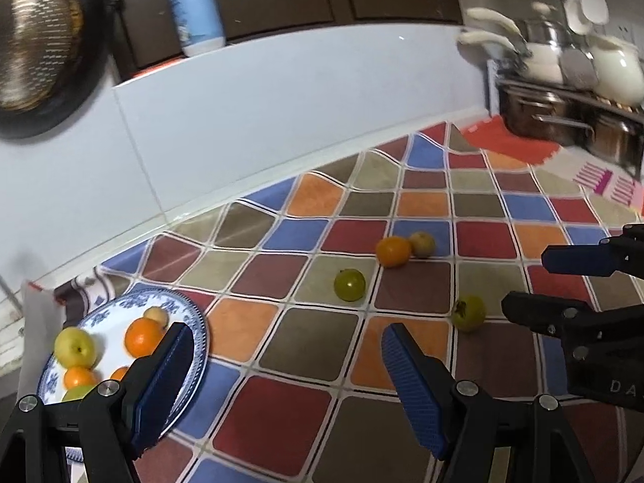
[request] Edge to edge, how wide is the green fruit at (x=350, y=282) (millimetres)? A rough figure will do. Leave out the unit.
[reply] 28
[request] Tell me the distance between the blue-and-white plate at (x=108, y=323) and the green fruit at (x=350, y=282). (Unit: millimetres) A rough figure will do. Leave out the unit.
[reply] 274
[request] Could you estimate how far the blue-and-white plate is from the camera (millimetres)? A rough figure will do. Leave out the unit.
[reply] 309
